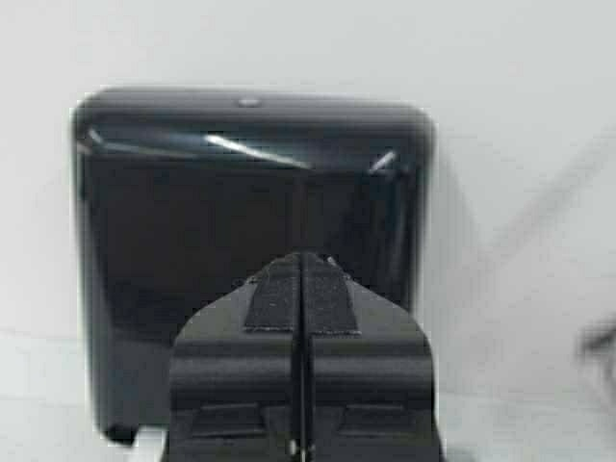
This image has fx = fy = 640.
Measured from the camera, the farther of pixel <135, 389> and pixel <266, 167> is pixel <135, 389>.
In this image, the depth of pixel <521, 336> is roughly 69 cm.
The distance between the camera and pixel <490, 429> comes out to 72 cm.
Relative to the camera, pixel <3, 86> sits at a depth of 66 cm.
From where the picture was taken, pixel <166, 139> is about 50 cm away.
Pixel <496, 241> appears at a camera distance of 65 cm.
